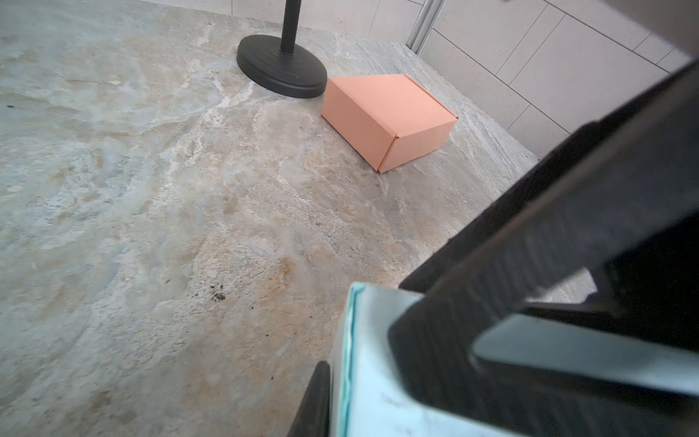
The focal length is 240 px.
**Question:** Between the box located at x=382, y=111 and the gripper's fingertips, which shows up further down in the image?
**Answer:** In the image, the gripper's fingertips appear further down.

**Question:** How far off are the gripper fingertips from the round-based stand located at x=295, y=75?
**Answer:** roughly 310 mm

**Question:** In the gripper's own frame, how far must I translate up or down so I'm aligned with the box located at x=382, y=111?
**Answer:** Move 79 mm up.

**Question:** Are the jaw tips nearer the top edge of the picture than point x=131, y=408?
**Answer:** Yes.

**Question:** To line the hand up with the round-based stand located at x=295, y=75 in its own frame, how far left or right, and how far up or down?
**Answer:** You'd move 48 mm left and 114 mm up.

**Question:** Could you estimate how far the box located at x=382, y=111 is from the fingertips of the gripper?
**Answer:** 242 mm from the fingertips.

